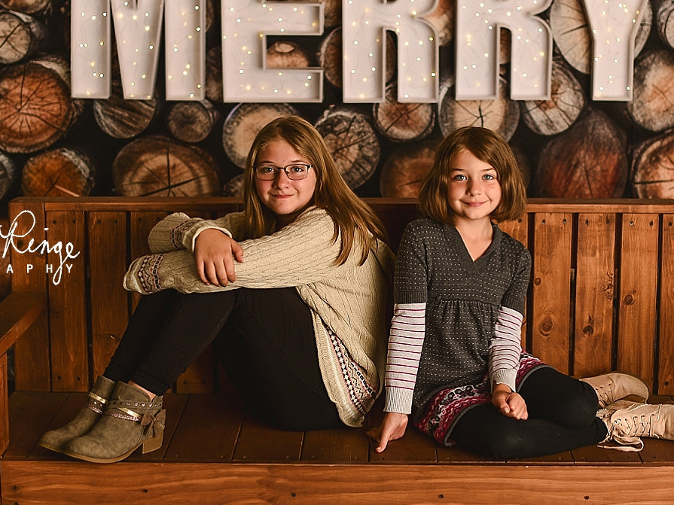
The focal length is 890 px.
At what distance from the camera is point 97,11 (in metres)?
2.62

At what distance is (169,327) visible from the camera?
199cm

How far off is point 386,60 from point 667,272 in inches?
39.9

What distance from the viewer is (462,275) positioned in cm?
214

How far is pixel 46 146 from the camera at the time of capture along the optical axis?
2.73 meters

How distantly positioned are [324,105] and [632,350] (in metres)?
1.14

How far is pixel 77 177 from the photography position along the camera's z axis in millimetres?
2744

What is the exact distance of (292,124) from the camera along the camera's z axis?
7.08 feet

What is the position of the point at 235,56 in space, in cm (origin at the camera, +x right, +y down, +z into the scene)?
(-30, -58, 261)

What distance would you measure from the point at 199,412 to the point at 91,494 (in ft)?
1.15

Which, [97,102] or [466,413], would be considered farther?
[97,102]

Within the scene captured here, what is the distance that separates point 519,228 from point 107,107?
129cm

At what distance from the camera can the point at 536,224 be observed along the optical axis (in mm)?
2337

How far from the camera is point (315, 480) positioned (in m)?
1.96

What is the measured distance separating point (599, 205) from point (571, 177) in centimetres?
40

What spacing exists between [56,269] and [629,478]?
1517 mm

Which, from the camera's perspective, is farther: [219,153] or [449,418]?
[219,153]

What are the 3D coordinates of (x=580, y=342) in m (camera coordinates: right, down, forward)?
(0.66, 0.24, 2.38)

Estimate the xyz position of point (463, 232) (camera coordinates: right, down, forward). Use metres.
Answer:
(0.31, -0.05, 2.18)

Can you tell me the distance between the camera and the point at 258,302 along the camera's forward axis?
80.3 inches
